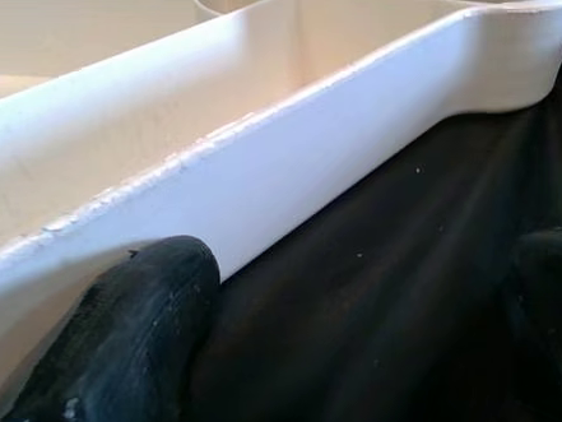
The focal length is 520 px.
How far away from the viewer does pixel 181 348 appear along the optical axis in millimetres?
81

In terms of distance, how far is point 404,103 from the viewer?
0.433 ft

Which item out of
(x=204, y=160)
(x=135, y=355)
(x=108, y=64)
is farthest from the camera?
(x=108, y=64)

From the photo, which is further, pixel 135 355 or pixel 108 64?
pixel 108 64

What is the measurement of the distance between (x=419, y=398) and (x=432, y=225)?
48 millimetres

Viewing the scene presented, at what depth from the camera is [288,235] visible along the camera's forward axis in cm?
12.3

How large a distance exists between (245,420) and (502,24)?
4.98 inches

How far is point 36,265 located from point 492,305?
84 millimetres

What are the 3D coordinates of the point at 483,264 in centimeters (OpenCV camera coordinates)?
(4.6, 1.2, 11.4)

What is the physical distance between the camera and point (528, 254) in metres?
0.087

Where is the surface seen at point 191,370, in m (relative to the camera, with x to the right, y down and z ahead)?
(-0.015, 0.028, 0.092)

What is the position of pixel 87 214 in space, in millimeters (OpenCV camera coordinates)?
(-29, 1, 80)

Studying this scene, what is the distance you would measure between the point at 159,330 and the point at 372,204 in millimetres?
74

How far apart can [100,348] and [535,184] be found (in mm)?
122

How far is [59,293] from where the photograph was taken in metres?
0.080

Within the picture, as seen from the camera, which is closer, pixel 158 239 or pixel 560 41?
pixel 158 239

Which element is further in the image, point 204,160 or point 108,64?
point 108,64

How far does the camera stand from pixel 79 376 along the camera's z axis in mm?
60

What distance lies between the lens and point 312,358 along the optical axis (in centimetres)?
9.7

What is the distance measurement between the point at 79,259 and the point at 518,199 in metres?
0.108

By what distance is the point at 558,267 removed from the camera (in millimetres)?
78

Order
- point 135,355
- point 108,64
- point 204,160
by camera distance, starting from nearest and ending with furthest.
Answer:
point 135,355 → point 204,160 → point 108,64

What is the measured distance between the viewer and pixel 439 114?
0.495 ft
